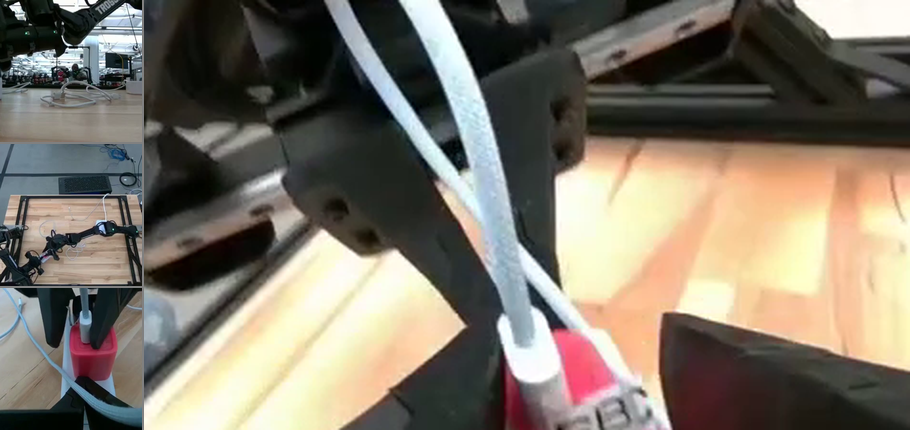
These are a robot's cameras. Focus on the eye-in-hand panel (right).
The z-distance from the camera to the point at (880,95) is 25.7 cm.
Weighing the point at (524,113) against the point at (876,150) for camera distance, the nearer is the point at (524,113).
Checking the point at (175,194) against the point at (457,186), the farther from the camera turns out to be the point at (175,194).
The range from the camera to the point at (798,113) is 27.3 cm.
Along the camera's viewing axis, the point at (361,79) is 13.8 cm out.
